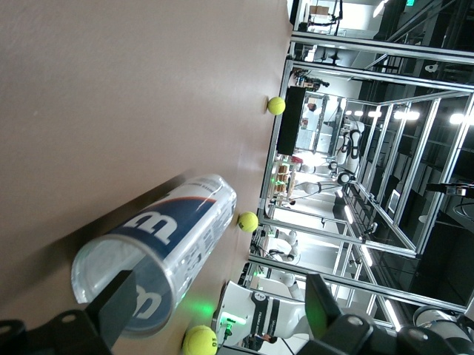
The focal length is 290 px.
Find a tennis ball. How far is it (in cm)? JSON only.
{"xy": [200, 342], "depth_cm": 52.7}
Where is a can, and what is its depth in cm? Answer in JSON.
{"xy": [167, 242], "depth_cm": 20.0}
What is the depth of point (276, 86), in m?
1.283
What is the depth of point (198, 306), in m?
0.602
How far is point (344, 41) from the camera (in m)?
1.277
